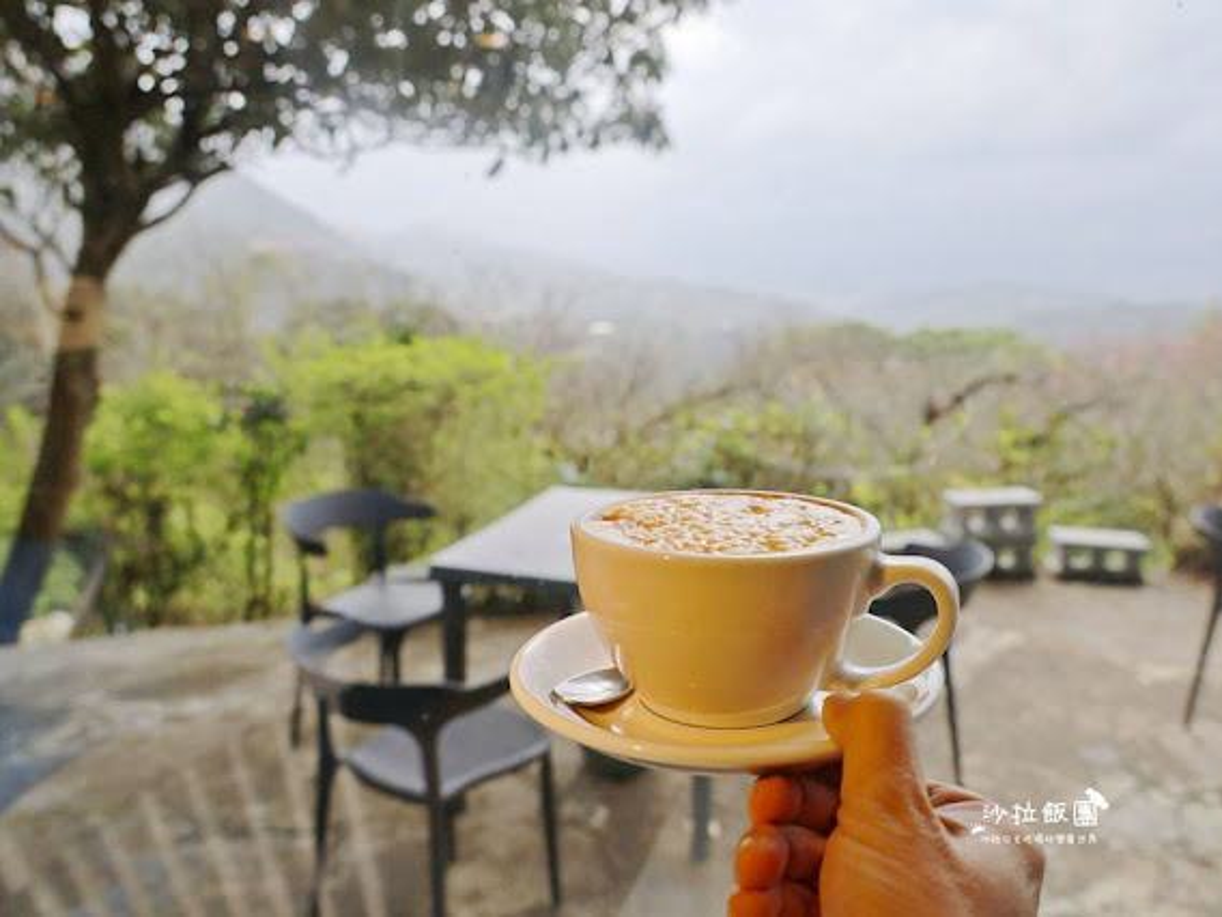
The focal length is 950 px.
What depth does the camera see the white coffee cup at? Somewhere near 333 mm.
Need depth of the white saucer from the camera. 348 mm from the camera.
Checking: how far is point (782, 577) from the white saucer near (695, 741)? Somewhere around 71 mm.
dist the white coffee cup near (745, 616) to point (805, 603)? Estimated: 23 mm.
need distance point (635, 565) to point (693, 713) Around 64 mm.
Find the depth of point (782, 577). That's 331 mm.
